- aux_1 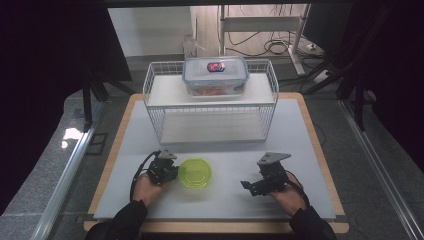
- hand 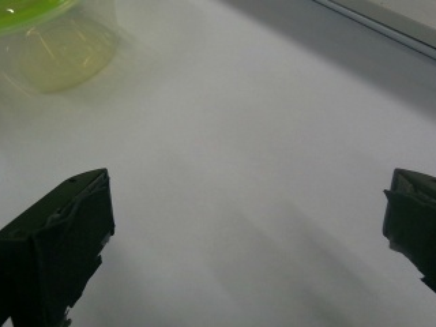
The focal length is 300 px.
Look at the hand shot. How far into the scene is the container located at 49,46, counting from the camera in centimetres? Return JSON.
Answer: {"result_cm": 21.1}
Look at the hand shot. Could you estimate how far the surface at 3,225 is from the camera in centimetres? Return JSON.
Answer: {"result_cm": 14.9}
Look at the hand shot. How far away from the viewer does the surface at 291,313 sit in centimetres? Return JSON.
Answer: {"result_cm": 11.8}
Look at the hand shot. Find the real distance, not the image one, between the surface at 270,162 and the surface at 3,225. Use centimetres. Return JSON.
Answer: {"result_cm": 13.8}
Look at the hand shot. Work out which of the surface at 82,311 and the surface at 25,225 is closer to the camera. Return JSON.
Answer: {"result": "surface at 25,225"}
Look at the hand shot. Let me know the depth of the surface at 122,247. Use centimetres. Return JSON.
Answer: {"result_cm": 13.8}
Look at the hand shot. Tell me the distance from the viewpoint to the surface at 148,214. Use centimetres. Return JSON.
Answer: {"result_cm": 14.4}
